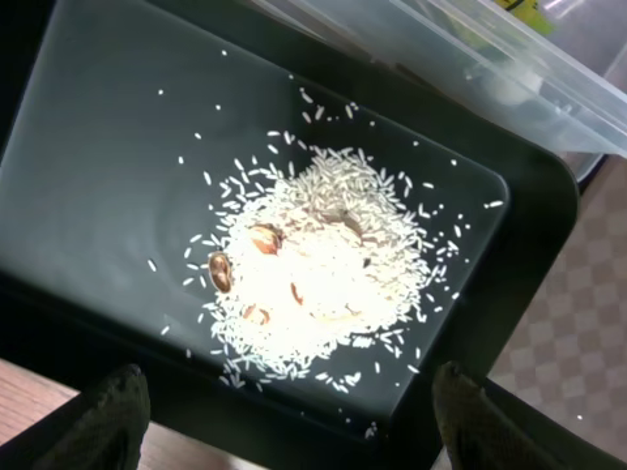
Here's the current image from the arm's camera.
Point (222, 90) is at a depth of 20.8 centimeters.
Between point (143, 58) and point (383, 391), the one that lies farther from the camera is point (383, 391).
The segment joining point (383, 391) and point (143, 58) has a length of 21.7 centimeters.
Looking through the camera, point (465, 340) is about 22.4 centimeters away.
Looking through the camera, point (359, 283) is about 21.7 centimeters away.
